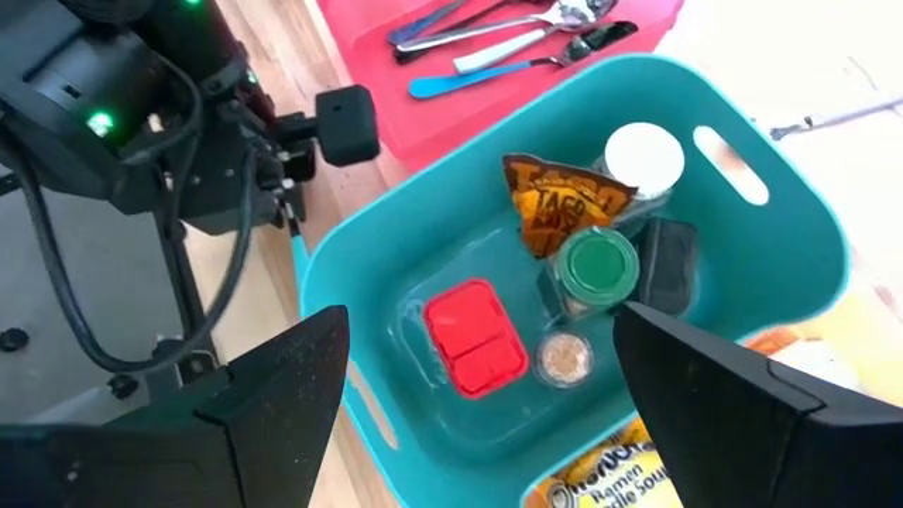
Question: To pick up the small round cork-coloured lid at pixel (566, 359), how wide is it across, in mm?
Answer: 36 mm

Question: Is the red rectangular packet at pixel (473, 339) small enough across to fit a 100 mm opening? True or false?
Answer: true

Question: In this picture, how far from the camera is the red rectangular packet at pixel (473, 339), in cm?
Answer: 27.9 cm

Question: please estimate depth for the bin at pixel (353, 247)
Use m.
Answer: 0.290 m

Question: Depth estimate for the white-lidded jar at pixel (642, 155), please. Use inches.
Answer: 10.7 in

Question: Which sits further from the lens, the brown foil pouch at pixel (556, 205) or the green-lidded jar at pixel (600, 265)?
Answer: the brown foil pouch

